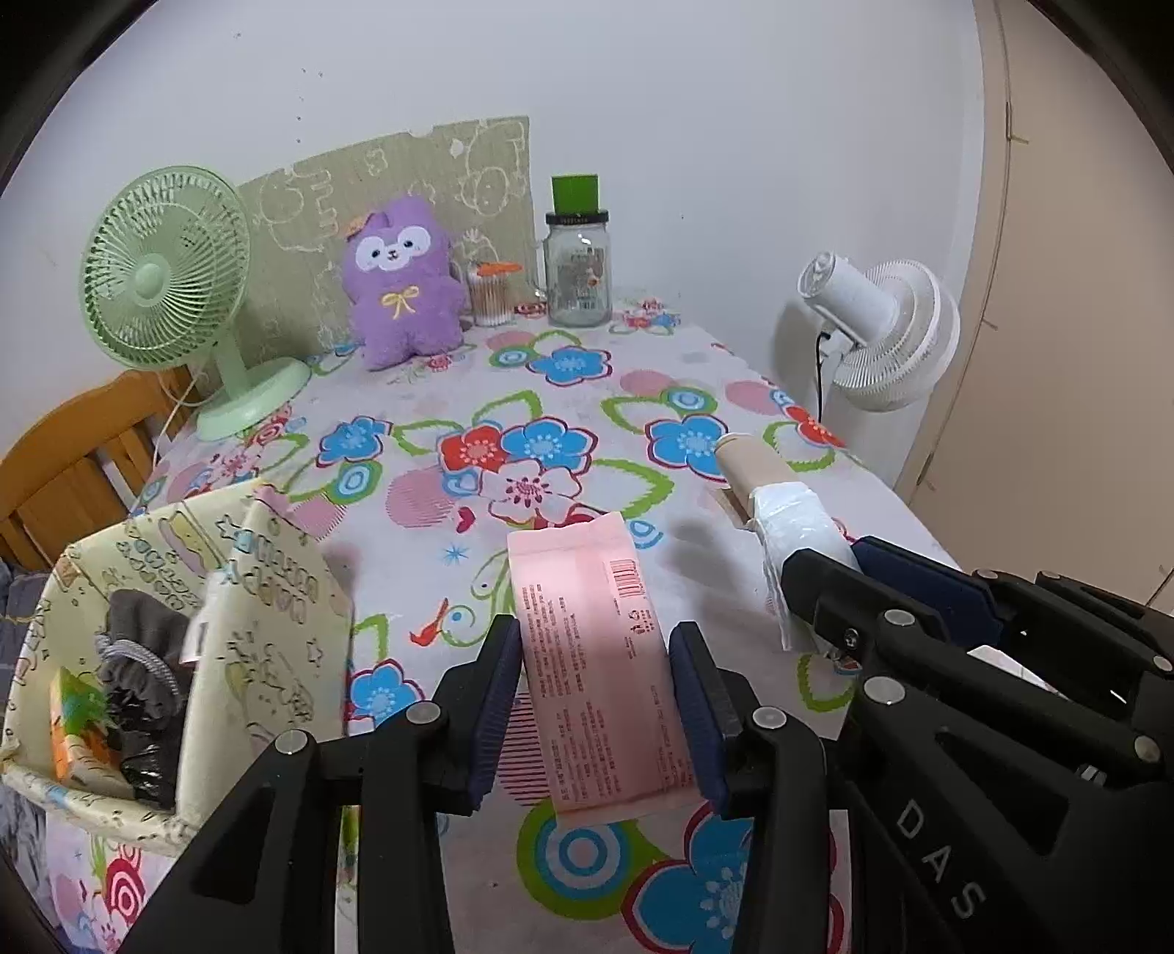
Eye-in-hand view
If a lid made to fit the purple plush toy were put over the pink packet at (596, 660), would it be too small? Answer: no
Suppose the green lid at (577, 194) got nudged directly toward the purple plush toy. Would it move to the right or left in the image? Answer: left
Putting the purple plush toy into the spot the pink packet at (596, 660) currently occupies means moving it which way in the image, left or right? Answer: right
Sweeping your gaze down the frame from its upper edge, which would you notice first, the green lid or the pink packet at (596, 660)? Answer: the green lid
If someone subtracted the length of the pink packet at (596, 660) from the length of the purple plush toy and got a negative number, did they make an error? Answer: yes
